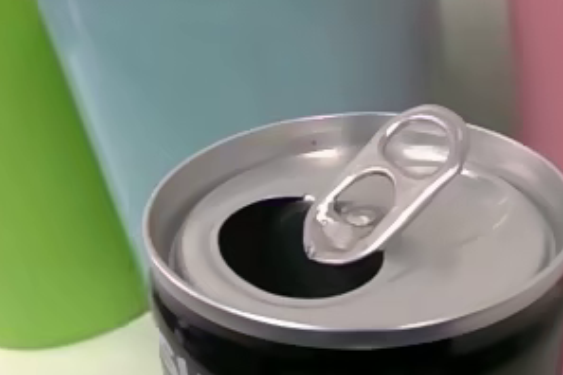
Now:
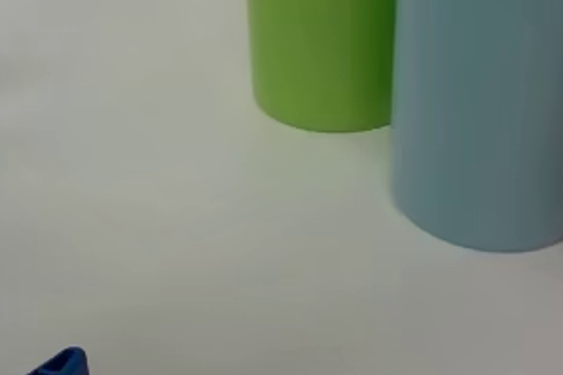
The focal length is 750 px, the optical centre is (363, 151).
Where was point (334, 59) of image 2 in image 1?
[50, 238]
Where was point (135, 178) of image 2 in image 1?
out of view
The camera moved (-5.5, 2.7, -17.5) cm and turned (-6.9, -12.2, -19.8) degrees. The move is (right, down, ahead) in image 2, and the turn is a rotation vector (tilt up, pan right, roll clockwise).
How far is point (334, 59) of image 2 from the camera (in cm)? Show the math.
Same point in image 1: (50, 238)
Lens distortion: small
Corrected for the turn = (50, 238) rotated by (6.9, 12.2, 19.8) degrees = (227, 68)
Disparity in x = 227 − 334 = -107 px
Pixels from centre = 227 − 363 = -136 px
Depth = (focal length × move right − pixels from centre × move ahead) ÷ disparity = (750 × (-5.5) − (-136) × (-17.5)) ÷ (-107) = (-4125 − 2380) ÷ (-107) = -6505 ÷ (-107) = 60.8 cm
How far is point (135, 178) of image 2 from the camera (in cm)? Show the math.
Same point in image 1: out of view, so can't triangulate
Depth ≈ 56.4 cm
